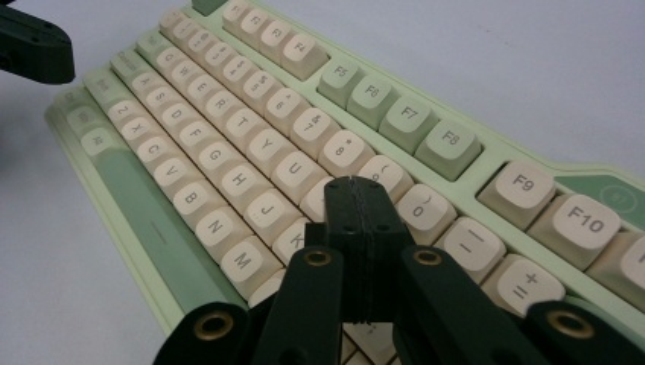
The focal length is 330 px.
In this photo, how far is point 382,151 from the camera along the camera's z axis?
0.130m

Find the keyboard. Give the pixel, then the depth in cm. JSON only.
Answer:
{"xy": [228, 137], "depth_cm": 15.3}

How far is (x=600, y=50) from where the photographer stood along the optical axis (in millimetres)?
175

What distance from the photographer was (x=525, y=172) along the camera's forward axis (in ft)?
0.350

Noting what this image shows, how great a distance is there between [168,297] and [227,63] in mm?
117

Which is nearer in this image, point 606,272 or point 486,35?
point 606,272

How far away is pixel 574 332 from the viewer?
2.05 inches

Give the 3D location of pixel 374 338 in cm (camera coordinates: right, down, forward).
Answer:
(1.5, 4.4, 9.4)

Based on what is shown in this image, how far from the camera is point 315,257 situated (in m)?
0.071

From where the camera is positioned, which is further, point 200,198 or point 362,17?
point 362,17

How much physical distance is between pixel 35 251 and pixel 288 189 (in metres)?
0.146

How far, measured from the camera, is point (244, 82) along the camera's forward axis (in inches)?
6.42

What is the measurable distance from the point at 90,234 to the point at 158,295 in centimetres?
7.7

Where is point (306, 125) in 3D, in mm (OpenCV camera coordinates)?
(-6, -24, 139)

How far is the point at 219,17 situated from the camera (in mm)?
203

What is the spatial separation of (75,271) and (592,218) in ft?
0.701

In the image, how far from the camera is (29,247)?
0.174 metres

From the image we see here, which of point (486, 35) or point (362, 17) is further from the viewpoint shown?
point (362, 17)
